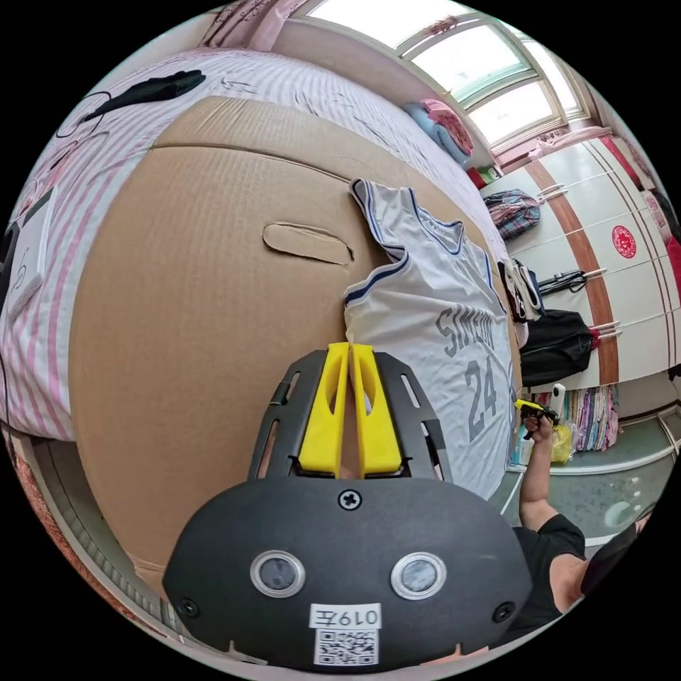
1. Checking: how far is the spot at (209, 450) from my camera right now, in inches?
4 inches.
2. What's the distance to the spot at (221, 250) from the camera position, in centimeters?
14 centimeters.
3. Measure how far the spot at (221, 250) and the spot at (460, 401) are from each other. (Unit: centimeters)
36 centimeters.
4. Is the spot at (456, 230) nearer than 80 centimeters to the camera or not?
Yep.
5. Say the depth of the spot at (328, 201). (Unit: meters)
0.21 meters.
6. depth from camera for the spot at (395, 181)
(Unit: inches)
12 inches.
